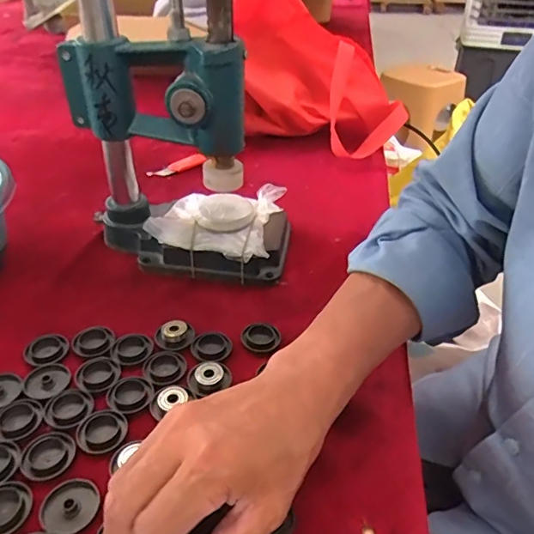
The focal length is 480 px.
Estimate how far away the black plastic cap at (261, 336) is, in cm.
41.0
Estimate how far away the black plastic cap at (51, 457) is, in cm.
31.7
